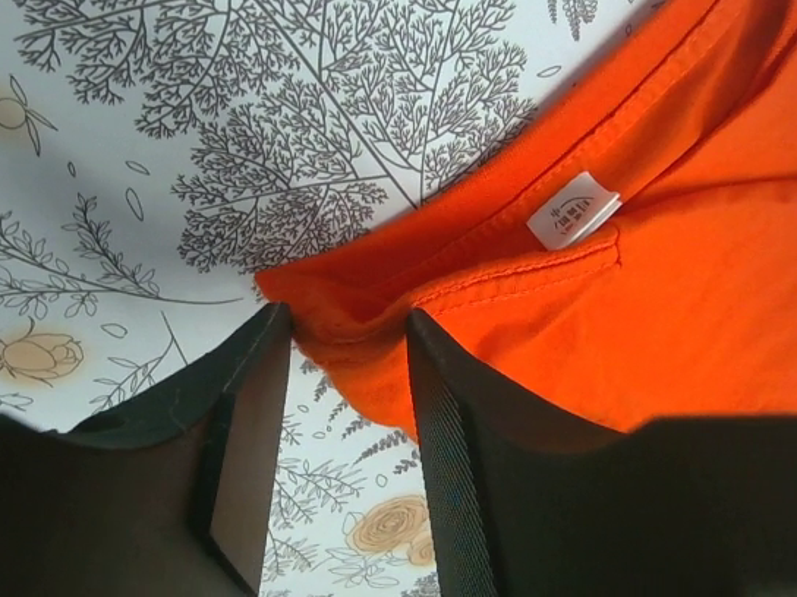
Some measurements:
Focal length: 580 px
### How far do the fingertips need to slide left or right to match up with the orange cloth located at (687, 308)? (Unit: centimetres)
right 13.8

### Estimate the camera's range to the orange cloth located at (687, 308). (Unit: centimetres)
23.0

